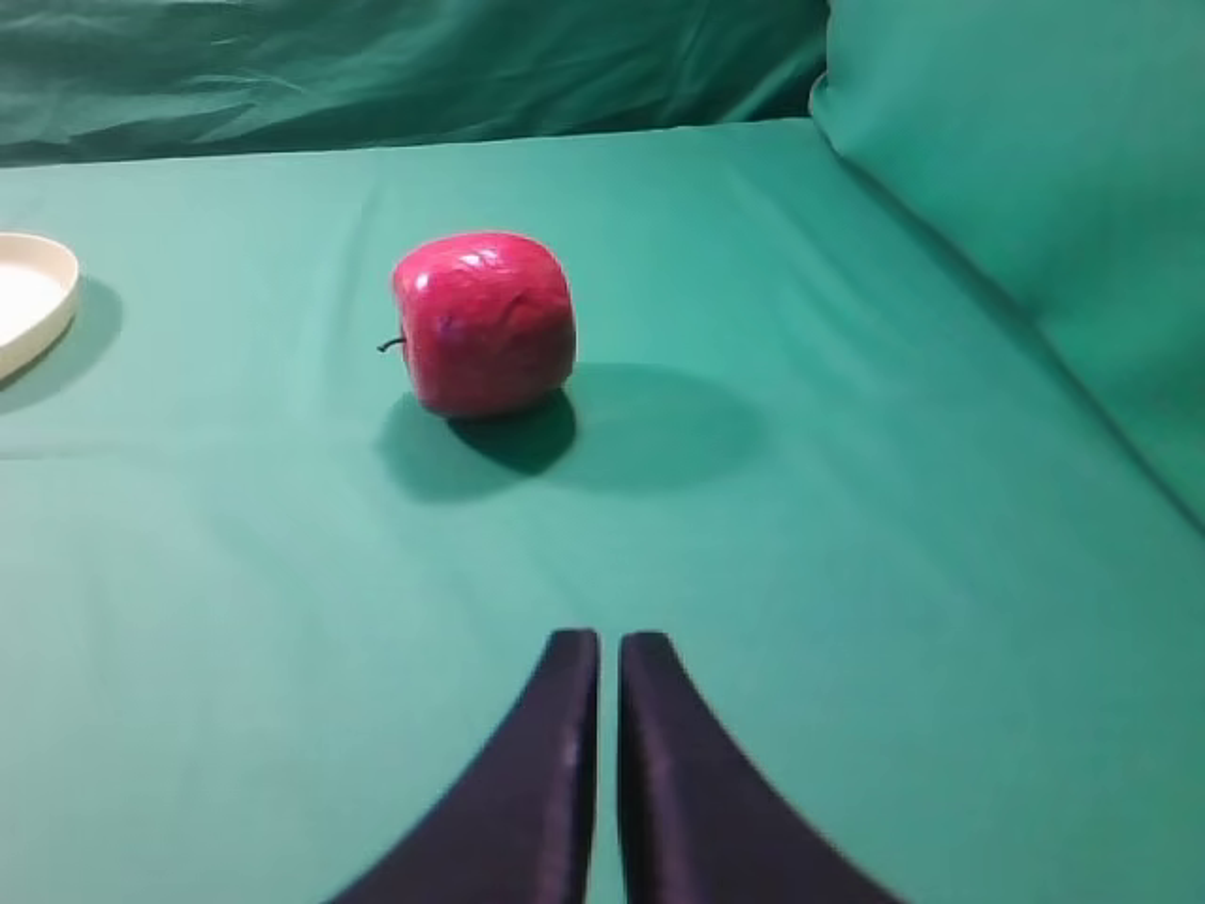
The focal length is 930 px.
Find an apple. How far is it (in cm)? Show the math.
Location: (486, 339)
Endpoints: (479, 232), (479, 417)
Apparent size = 417 − 232 = 185 px
Physical size ≈ 7.5 cm
Depth = focal length × physical size ÷ apparent size = 930 × 7.5 ÷ 185 = 37.7 cm
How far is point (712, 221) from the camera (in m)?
0.55
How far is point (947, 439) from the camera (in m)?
0.37
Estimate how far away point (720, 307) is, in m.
0.47
